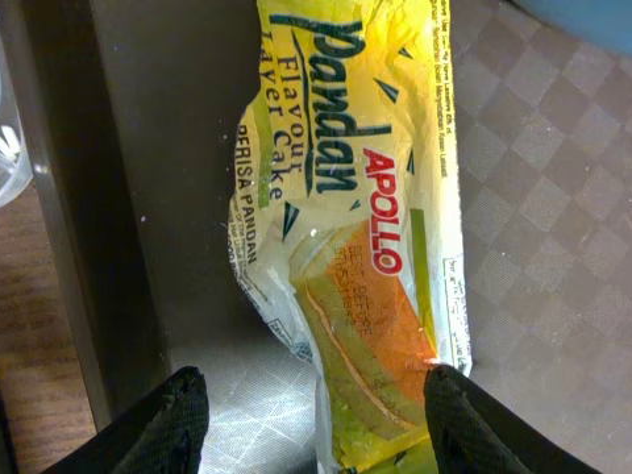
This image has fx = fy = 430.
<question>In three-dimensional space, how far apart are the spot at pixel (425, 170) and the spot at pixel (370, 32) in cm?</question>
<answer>3</answer>
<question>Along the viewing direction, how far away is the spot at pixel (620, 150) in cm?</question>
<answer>12</answer>
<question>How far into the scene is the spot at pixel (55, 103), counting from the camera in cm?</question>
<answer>9</answer>
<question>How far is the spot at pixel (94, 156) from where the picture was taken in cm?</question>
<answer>10</answer>
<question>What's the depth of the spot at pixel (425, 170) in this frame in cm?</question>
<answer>10</answer>
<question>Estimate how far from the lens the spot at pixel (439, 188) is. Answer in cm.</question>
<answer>10</answer>
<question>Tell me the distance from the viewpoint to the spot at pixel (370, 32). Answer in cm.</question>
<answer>9</answer>
